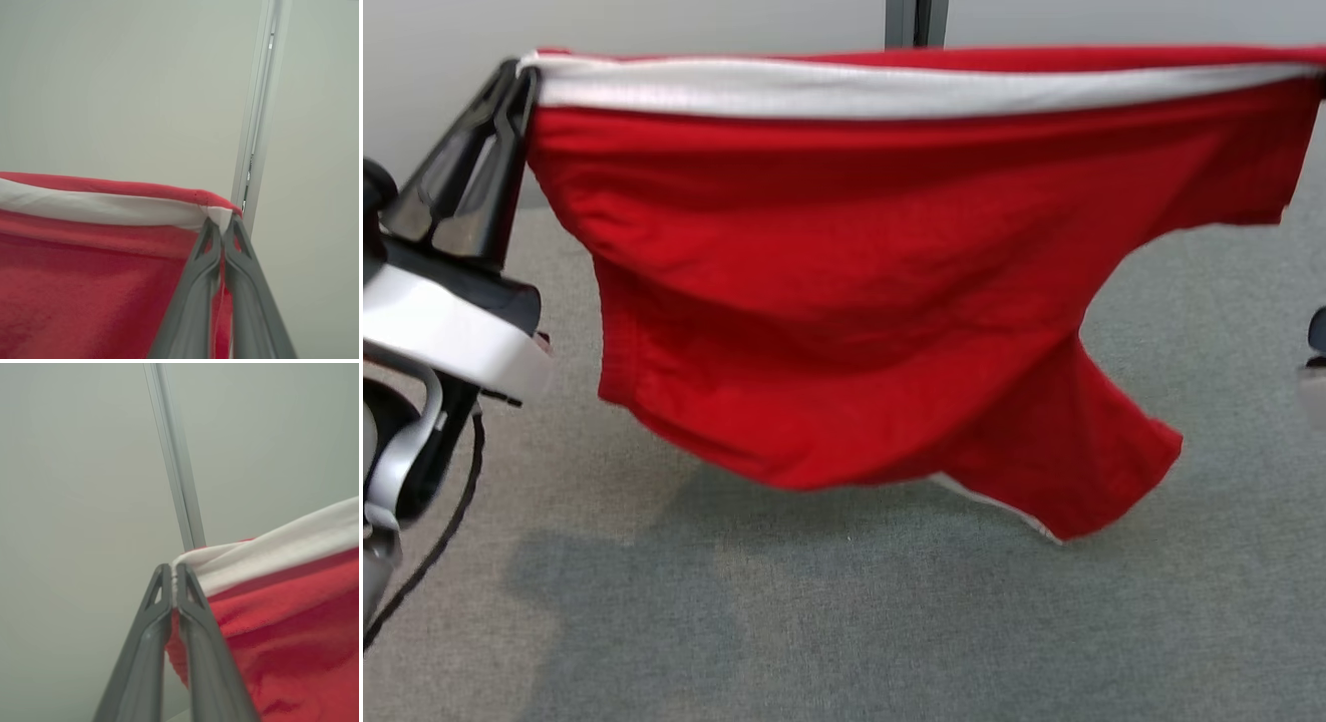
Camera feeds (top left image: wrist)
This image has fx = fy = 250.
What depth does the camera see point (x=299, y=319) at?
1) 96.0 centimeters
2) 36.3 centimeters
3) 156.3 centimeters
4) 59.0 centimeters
4
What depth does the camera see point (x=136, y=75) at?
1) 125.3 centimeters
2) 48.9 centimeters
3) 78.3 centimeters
3
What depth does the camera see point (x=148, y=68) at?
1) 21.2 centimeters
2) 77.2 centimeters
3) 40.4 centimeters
2
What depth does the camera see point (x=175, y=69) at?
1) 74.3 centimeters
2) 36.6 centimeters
1
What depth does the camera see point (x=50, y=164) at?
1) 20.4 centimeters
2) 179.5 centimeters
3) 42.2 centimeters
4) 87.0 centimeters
4
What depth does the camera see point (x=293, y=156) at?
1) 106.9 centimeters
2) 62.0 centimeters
2
